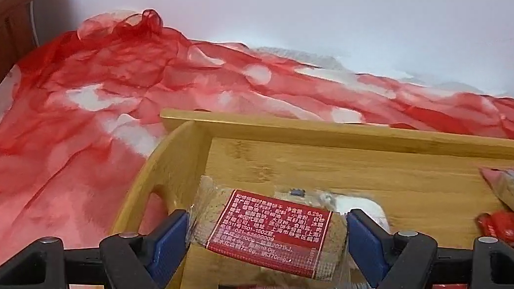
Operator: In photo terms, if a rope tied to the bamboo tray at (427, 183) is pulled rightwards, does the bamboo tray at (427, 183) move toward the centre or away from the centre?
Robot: away from the centre
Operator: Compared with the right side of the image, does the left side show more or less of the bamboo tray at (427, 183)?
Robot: less
